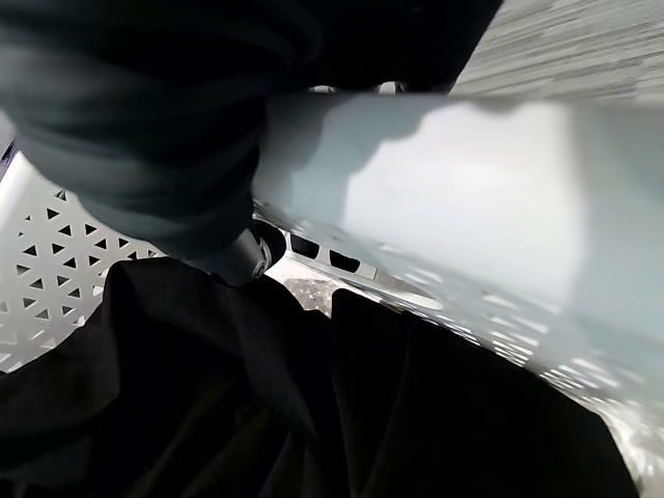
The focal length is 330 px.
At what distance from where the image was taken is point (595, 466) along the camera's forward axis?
11.1 centimetres

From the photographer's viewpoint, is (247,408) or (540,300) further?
(247,408)

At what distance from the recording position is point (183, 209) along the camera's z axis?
0.069 m

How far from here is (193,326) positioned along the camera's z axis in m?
0.138

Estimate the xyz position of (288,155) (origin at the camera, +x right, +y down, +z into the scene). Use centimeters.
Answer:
(-0.6, -2.3, 7.0)

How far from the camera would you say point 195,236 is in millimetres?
79

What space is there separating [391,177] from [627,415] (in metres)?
0.118

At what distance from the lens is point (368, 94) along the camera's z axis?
0.063 metres

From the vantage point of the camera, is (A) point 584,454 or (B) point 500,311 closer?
(B) point 500,311

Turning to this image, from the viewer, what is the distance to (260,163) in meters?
0.075

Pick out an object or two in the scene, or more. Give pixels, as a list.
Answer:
- black garment (311, 414)

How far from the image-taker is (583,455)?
112 mm

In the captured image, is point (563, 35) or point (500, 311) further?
point (563, 35)

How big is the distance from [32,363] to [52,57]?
0.175 meters

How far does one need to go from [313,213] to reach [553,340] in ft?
0.193

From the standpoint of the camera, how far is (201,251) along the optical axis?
86mm

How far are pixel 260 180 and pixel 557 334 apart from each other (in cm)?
7.1

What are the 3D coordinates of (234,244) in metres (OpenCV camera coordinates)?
(-0.023, -0.006, 0.093)
